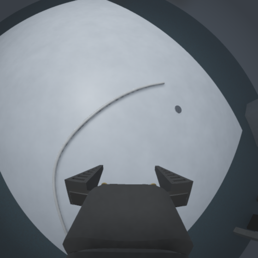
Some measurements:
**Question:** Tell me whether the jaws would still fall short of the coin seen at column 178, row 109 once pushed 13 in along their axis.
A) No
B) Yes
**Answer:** A)

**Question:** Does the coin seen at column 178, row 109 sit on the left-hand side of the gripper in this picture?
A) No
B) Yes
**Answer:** A)

